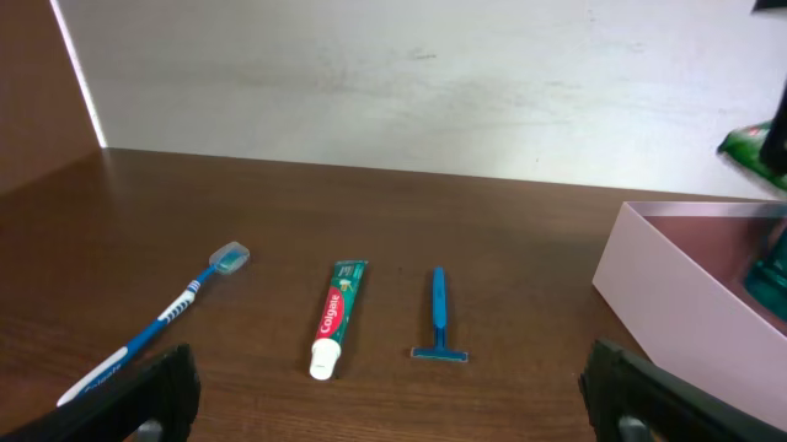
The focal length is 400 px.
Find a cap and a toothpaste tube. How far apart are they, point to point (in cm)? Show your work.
Cap: pixel (326, 350), depth ≈ 28.6 cm
Toothpaste tube: pixel (348, 269), depth ≈ 38.0 cm
Difference in the image plane ≈ 4.7 cm
Depth difference = 38.0 - 28.6 = 9.4 cm
Distance = √(difference in the image plane² + depth difference²) = √(4.7² + 9.4²) = 10.5 cm
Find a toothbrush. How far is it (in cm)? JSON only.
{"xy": [230, 257], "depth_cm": 39.1}
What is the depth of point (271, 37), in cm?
54.7
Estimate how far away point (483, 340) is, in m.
0.33
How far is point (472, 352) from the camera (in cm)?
31.6
